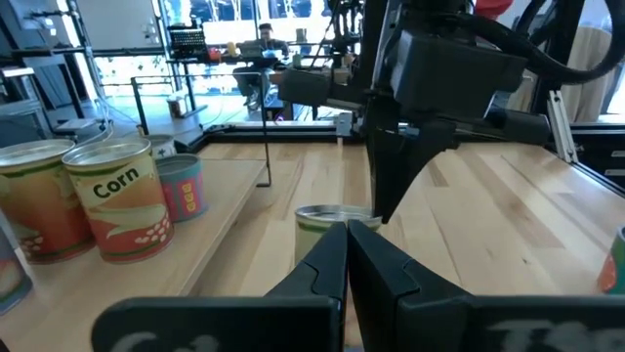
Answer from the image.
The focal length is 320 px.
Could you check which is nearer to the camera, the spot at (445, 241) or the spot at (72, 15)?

the spot at (445, 241)

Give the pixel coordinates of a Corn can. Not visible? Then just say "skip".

(123, 199)

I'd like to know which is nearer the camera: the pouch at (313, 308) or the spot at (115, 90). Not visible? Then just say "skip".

skip

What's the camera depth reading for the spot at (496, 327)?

0.036 m

